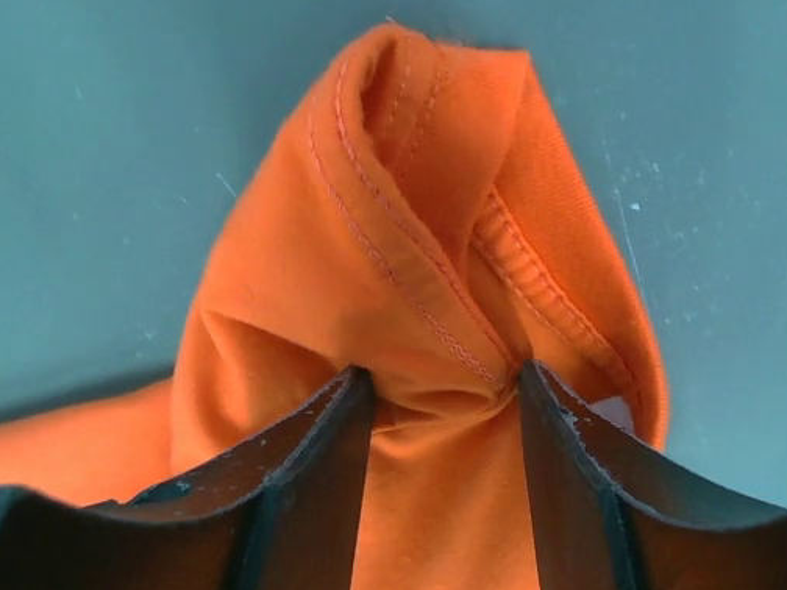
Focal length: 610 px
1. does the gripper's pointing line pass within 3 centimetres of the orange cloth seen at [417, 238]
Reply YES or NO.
NO.
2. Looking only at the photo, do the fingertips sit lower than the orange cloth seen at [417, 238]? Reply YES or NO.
YES.
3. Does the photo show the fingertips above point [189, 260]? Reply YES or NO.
NO.
